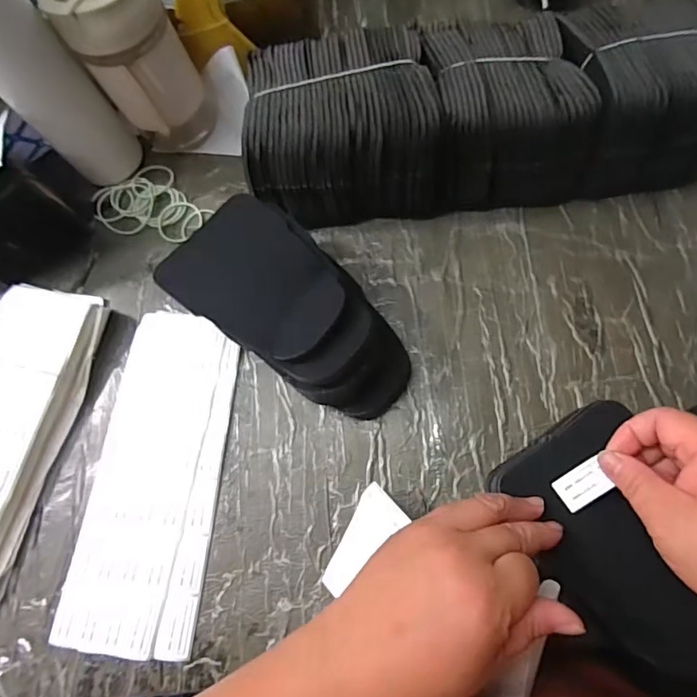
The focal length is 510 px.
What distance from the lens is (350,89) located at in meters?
0.401

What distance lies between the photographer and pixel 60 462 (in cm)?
45.2

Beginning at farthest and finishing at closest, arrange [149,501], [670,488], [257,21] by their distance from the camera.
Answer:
1. [257,21]
2. [149,501]
3. [670,488]

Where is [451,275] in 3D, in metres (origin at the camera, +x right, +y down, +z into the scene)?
(0.094, -0.065, 0.448)

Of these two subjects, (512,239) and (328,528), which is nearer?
(328,528)

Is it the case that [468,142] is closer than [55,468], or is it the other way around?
[468,142]

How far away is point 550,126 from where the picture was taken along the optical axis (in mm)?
372

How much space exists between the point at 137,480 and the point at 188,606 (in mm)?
106

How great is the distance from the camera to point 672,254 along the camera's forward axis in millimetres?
415

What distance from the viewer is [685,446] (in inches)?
9.58

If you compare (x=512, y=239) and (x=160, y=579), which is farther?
(x=512, y=239)

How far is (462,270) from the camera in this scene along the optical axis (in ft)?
1.469

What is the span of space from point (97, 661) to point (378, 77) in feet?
1.596

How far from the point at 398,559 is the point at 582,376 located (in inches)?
9.33

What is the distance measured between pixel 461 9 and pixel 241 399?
0.465m

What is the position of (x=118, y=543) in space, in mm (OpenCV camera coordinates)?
(-175, 151, 418)

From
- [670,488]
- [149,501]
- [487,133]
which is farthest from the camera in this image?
[149,501]

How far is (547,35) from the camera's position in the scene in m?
0.408

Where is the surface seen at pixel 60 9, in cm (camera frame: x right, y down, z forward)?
(-20.1, -24.1, 38.7)

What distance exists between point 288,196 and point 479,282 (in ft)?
0.593

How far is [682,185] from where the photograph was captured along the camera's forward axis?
0.429 meters

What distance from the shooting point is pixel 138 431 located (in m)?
0.447

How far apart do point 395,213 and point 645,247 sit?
22.5 centimetres
